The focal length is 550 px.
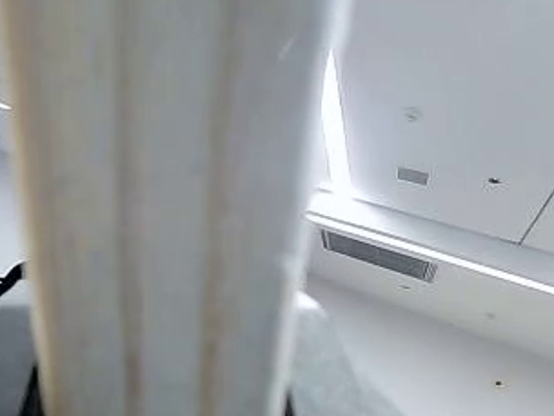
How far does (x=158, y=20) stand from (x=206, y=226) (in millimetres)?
18

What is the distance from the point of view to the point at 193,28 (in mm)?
45

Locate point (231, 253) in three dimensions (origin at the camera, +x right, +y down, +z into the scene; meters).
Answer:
(-0.004, 0.004, 0.051)

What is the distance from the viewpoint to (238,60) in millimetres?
46

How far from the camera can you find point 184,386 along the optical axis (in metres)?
0.056

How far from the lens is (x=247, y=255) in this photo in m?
0.052

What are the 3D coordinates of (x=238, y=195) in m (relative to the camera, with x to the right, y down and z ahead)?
(-0.003, -0.001, 0.049)

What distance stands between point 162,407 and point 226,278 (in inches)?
0.66

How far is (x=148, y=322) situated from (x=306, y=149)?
0.073 feet

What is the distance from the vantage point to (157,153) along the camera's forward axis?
4.7 cm

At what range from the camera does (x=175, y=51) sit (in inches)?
1.77

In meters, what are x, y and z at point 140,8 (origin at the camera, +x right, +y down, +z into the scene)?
(-0.011, -0.016, 0.044)

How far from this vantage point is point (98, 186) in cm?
4.7

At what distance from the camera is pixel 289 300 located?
0.056 metres

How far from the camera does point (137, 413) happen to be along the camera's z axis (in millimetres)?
56
